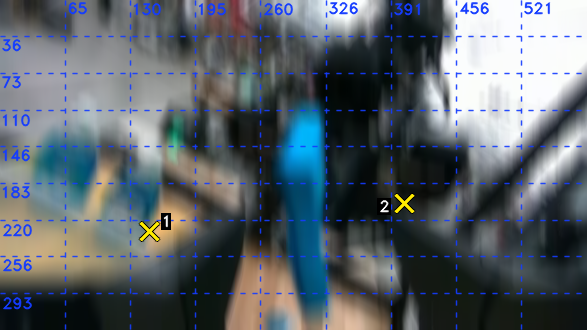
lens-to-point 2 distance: 24.3 centimeters
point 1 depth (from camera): 50.9 centimeters
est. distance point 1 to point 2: 43.9 centimeters
